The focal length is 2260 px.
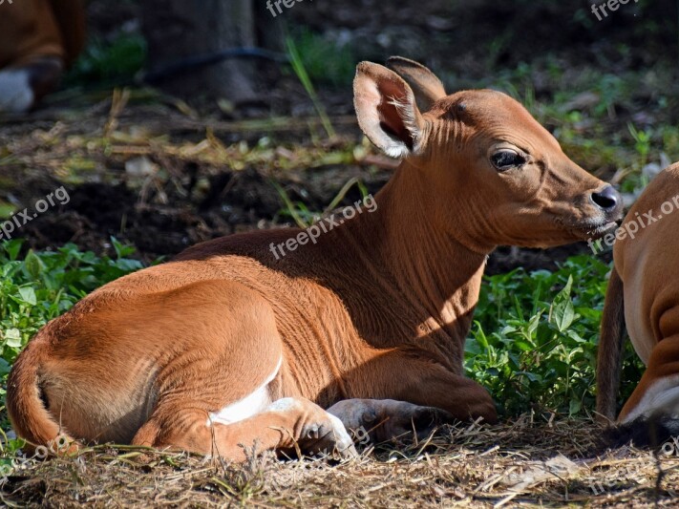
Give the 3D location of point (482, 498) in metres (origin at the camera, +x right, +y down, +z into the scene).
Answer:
(0.49, 0.84, 7.82)

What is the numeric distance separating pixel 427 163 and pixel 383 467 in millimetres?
1935

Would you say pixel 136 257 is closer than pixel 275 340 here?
No

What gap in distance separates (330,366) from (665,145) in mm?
7703

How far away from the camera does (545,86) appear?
809 inches

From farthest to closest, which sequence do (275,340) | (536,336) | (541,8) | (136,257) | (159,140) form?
(541,8), (159,140), (136,257), (536,336), (275,340)

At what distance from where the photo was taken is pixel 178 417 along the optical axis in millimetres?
8337

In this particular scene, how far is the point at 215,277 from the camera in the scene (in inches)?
378

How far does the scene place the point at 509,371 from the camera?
407 inches

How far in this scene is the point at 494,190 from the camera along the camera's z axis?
379 inches

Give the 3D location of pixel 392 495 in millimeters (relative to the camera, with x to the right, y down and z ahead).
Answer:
(186, 835, 7855)

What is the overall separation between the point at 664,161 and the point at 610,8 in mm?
7215

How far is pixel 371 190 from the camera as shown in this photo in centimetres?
1537

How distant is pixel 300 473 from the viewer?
324 inches

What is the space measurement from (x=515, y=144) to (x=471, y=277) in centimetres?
93

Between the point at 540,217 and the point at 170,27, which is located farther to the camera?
the point at 170,27

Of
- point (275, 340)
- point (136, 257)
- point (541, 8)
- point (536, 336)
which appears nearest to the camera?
point (275, 340)

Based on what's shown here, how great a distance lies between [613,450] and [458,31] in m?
16.7

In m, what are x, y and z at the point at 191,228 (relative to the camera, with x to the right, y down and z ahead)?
(-0.93, -0.16, 14.16)

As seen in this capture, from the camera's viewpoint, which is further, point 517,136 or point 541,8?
point 541,8

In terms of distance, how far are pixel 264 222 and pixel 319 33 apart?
10.7m

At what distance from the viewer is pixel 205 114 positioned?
1969cm

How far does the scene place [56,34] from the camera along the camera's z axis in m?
22.0
